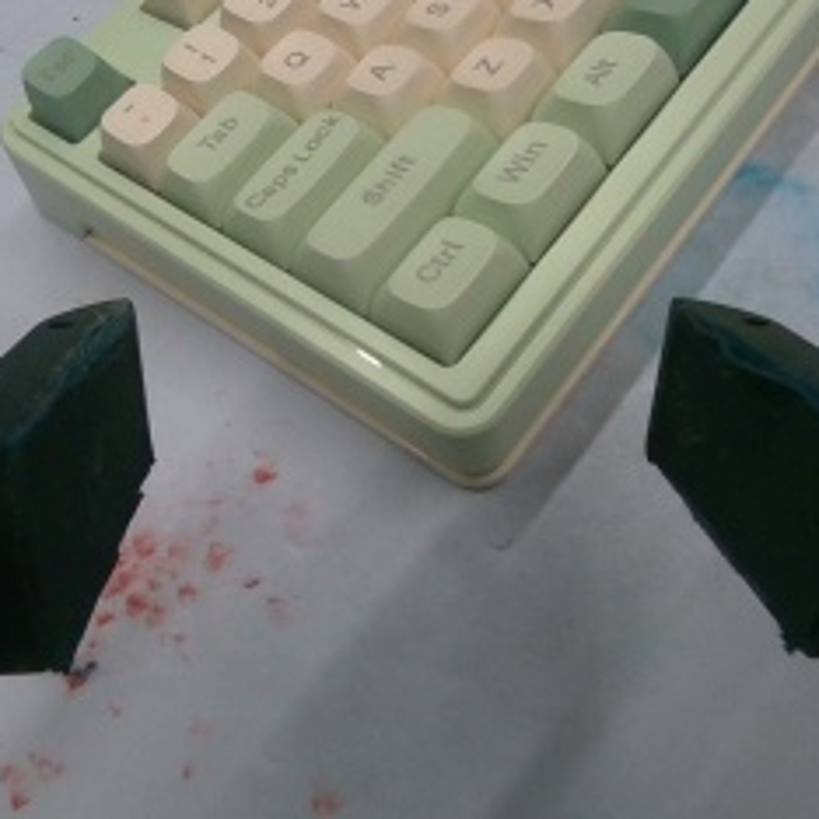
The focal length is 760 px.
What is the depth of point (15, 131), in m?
0.18
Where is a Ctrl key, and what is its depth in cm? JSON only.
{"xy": [453, 281], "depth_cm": 12.1}
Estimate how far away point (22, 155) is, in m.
0.17
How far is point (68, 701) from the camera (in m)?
0.14
